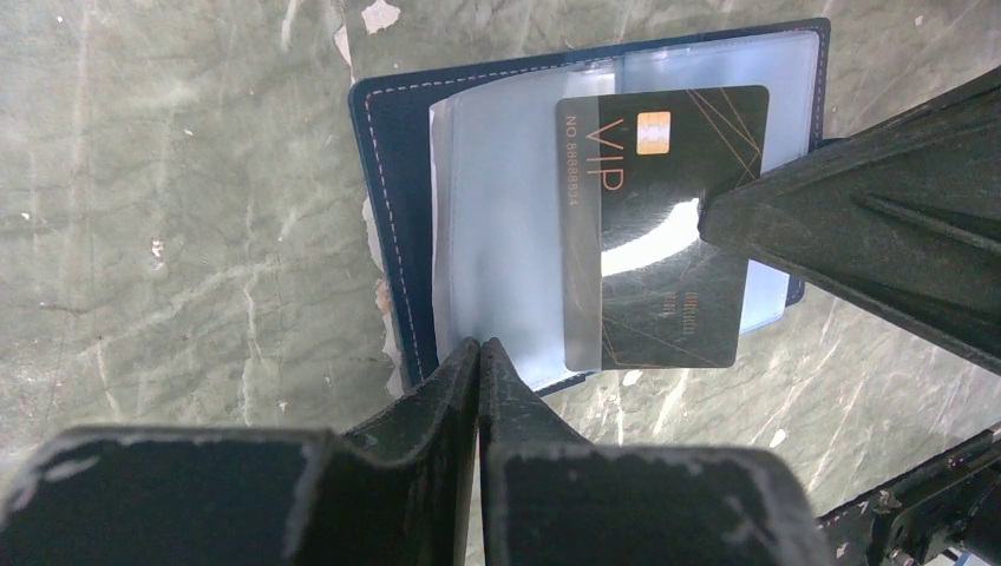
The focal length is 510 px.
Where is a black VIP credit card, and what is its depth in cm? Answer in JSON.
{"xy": [658, 147], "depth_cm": 13.8}
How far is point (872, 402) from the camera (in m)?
0.268
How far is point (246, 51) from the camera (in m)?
0.109
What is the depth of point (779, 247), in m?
0.132
